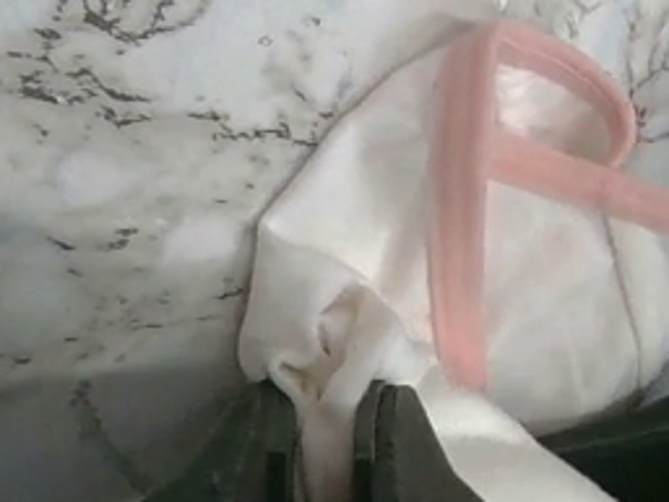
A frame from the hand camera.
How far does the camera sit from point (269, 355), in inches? About 5.9 inches.
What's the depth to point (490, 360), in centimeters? About 18.0 centimeters.
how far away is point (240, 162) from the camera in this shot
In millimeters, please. About 143 millimeters.
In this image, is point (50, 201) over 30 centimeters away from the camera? No.
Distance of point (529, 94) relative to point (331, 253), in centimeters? About 4.9 centimeters.
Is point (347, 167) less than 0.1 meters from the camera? No.
